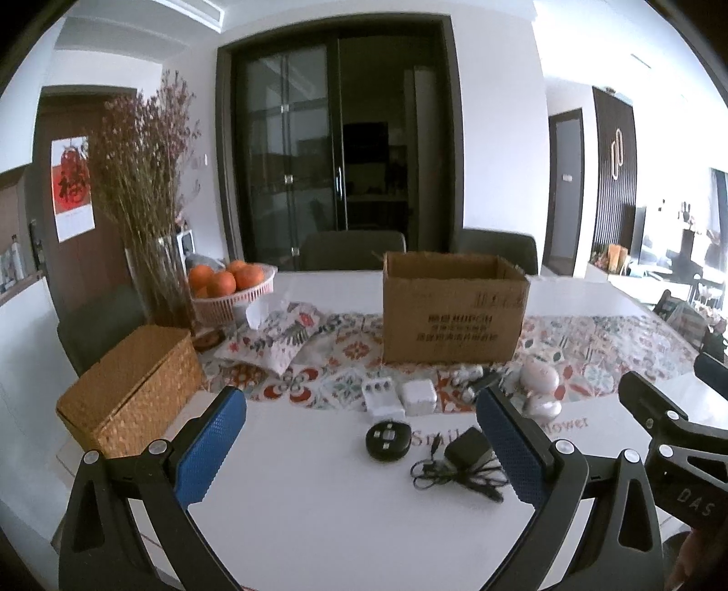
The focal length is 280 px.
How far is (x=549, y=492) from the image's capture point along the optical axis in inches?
1.89

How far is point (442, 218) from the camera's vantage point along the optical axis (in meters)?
1.757

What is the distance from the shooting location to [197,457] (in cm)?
6.6

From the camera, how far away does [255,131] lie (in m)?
1.511

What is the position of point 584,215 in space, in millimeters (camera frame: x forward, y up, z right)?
(2190, 1023, 2442)

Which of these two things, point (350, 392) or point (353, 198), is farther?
point (353, 198)

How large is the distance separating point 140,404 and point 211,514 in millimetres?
174

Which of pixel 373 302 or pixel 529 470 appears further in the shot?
pixel 373 302

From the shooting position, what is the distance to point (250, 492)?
0.252 metres

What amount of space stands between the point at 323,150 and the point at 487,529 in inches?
73.28

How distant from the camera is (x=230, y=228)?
1.723 m

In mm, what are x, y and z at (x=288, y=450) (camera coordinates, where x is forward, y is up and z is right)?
(312, -178, -91)

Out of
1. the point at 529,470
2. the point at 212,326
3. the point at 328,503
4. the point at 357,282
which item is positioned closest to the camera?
the point at 529,470

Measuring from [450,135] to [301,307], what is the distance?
1.503 meters

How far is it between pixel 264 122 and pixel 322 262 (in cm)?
130.5

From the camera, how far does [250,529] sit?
0.209 metres

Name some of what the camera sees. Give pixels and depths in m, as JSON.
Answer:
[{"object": "white cube plug", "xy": [417, 397], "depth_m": 0.354}, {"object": "open brown cardboard box", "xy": [451, 309], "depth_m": 0.399}, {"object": "white battery charger", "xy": [381, 397], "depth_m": 0.388}, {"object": "white counter", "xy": [319, 523], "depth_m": 0.223}]

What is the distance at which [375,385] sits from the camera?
0.405 m
